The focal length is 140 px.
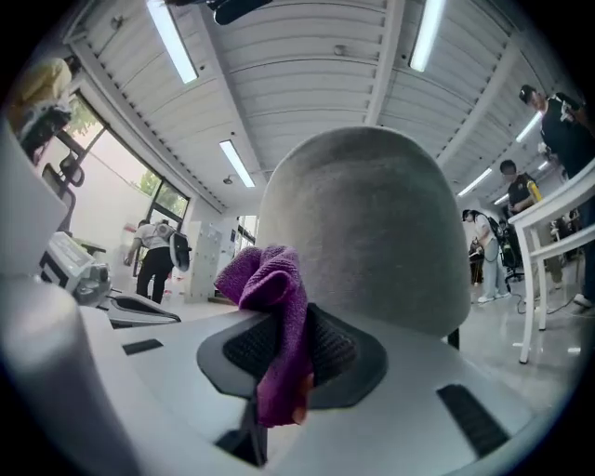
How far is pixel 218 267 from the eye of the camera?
365.1cm

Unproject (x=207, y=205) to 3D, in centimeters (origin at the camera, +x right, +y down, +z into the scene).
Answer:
(-269.7, -91.6, 382.9)

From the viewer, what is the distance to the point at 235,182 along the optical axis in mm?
3354

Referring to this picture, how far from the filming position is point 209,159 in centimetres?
254.4

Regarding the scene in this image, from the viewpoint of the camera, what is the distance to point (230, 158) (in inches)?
85.20

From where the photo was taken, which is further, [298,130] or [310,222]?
[298,130]

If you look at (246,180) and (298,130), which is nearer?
(298,130)

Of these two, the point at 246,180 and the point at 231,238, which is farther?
the point at 231,238

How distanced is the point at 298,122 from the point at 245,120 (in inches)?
33.36

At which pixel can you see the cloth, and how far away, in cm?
(294, 322), 8.6 cm

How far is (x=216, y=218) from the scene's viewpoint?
4252 millimetres

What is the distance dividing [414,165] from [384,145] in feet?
0.139

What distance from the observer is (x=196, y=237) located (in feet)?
9.481

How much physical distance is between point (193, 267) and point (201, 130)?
2.775 meters

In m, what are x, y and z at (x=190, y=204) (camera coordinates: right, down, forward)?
(-2.908, -0.875, 3.273)

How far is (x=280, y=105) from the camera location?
63.74 inches

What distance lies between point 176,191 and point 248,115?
9.038 feet

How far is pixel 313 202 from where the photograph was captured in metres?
0.166
